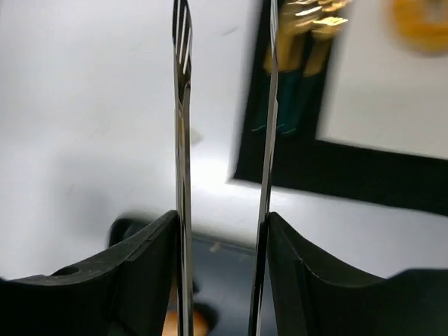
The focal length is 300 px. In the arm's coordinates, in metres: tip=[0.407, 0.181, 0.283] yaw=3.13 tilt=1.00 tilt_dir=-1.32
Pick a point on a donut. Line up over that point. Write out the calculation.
Donut: at (429, 37)
Going straight down, the gripper lands at: (305, 208)
Offset right in the picture ≈ 0.144 m
Offset up in the picture ≈ 0.191 m
Picture right, in the arm's axes = (cos(yaw), sin(yaw)) = (cos(3.13), sin(3.13)) = (-1.000, 0.012)
Picture up, in the arm's axes = (-sin(yaw), cos(yaw)) = (-0.012, -1.000)
Move = offset right · picture right + offset up · picture up = 0.144 · (-1.000, 0.012) + 0.191 · (-0.012, -1.000) = (-0.146, -0.189) m
Goal = tip + move = (0.407, 0.181) + (-0.146, -0.189) = (0.261, -0.008) m
Length of the move = √((-0.146)² + (-0.189)²) = 0.239 m
Lined up before the move (within 0.02 m)? 0.239 ≥ 0.02, so no
